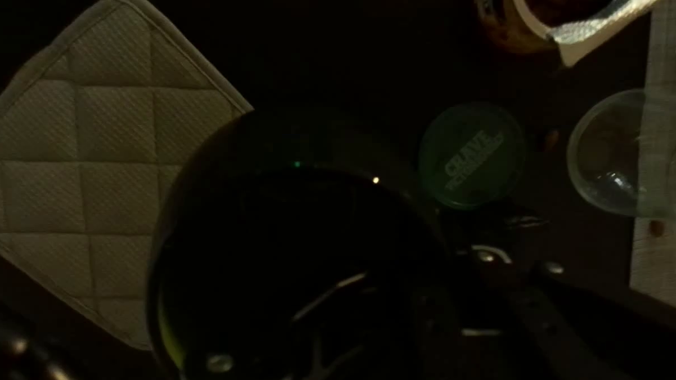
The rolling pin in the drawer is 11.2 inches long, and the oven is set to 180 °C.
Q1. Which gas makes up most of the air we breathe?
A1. Nitrogen

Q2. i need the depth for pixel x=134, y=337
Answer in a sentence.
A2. It's about 33.1 cm away.

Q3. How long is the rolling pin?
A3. 11.2 inches

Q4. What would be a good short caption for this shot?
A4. A dark tabletop with a quilted pad and scattered round items.

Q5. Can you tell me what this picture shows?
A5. It shows a dimly lit dark surface with a quilted pale pad, a large dark rounded object, a round green item with lettering, and a clear round plastic piece.

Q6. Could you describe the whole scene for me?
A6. The scene is very dark, with a big glossy black rounded shape filling much of the middle and lower part. A light quilted pad lies on the left, while a round green item with pale lettering and a clear round plastic piece sit on the right. Something with a shiny, crinkled edge is partly visible at the top right.

